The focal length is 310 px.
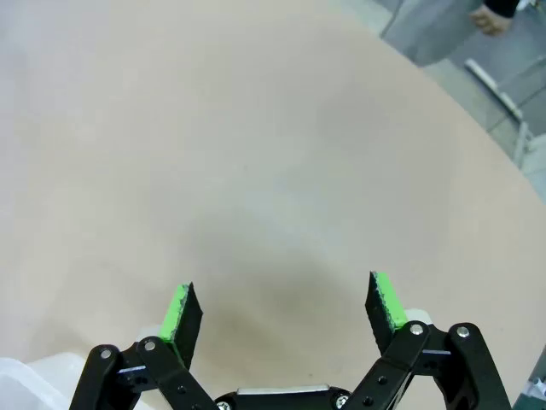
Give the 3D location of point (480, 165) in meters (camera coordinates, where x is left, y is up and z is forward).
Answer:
(-0.228, 0.051, 0.293)

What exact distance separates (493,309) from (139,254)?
363 mm

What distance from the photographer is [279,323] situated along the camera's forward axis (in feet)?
0.801

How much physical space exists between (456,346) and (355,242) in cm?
18.1

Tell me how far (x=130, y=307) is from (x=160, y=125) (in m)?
0.157

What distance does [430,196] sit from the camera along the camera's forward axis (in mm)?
277

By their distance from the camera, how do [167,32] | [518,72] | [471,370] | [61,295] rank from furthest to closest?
[518,72] > [167,32] > [61,295] > [471,370]

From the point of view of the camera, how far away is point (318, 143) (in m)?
0.268

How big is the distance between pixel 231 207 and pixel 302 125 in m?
0.096

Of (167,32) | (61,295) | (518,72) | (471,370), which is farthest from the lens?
(518,72)

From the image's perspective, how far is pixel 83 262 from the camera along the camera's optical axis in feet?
0.744

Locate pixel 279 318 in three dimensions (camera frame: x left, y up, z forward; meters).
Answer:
(-0.002, -0.089, 0.245)

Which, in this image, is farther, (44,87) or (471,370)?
(44,87)

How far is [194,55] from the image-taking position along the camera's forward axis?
0.866ft

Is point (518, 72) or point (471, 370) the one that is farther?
point (518, 72)

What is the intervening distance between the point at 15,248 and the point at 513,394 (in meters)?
0.593

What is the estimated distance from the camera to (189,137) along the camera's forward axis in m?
0.253

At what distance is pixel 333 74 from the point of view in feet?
0.918

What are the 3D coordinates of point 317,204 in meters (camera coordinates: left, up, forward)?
(-0.035, 0.005, 0.261)

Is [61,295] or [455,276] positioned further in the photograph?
[455,276]

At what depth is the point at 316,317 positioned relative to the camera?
0.249 m

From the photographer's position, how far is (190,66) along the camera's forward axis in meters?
0.262

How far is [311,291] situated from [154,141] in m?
0.185
